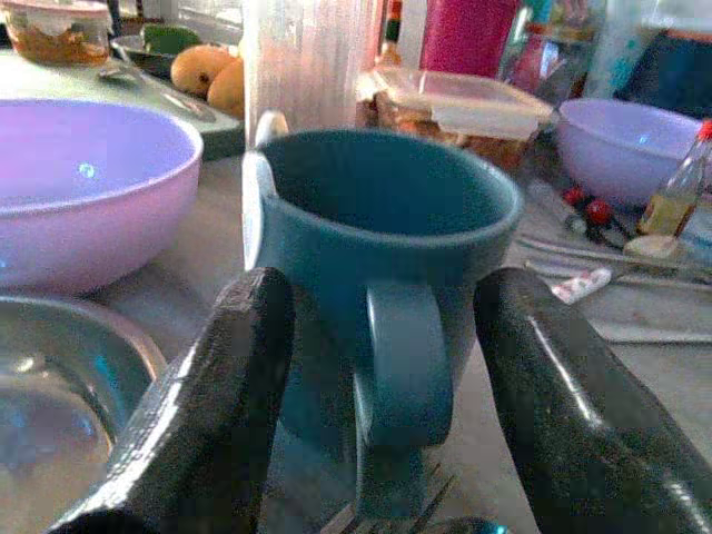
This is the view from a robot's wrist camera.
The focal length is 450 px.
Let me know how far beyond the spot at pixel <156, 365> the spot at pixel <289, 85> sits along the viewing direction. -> ~15.3 cm
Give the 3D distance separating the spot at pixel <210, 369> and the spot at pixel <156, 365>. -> ~8.4 cm
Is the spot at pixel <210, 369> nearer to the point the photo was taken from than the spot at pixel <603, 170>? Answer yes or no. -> yes
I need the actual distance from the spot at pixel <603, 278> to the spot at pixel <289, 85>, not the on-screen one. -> ~22.0 cm
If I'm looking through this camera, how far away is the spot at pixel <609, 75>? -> ~45.4 cm
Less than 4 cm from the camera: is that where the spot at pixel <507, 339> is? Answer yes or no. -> no
